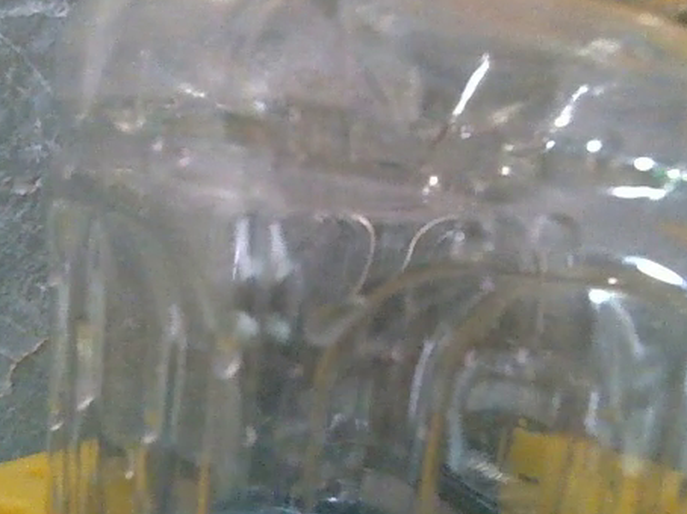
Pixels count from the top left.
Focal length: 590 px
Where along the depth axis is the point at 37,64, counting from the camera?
The depth is 0.10 m.
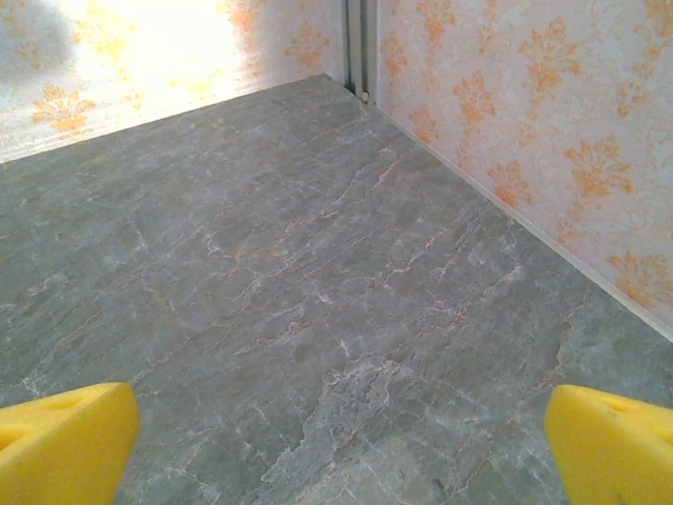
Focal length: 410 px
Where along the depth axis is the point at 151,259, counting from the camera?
The depth is 0.32 m.
